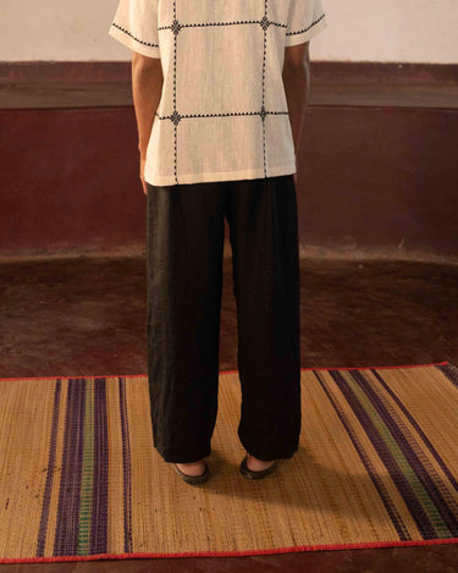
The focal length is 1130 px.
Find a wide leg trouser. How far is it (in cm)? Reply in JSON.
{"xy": [200, 314], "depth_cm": 312.1}
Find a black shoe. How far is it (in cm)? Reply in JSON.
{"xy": [253, 472], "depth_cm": 336.8}
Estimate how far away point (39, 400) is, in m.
3.823
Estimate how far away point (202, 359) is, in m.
3.177
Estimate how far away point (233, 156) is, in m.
2.945
